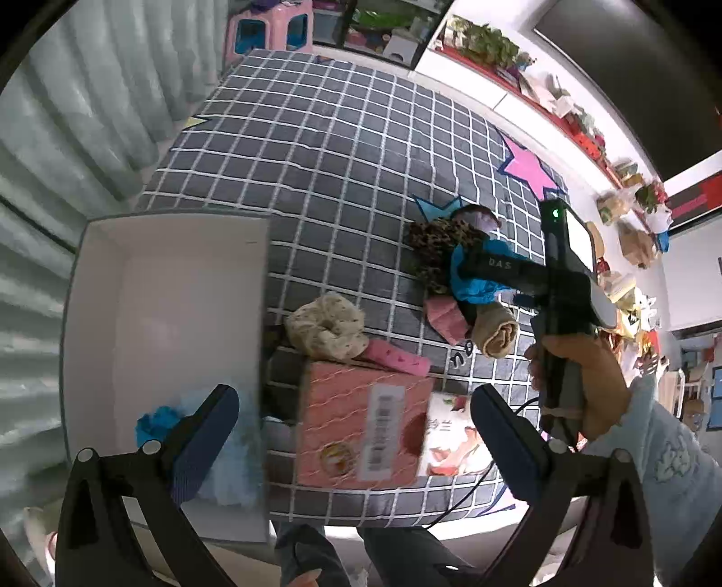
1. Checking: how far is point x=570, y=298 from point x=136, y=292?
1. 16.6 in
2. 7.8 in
1
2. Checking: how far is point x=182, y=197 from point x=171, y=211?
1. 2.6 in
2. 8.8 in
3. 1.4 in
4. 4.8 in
4
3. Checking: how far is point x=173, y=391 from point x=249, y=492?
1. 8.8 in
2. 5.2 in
2
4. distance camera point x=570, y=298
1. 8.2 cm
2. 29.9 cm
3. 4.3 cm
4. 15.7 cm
4
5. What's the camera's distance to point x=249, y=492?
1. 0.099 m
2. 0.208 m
2
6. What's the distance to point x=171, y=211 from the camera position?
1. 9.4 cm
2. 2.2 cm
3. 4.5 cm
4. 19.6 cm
4
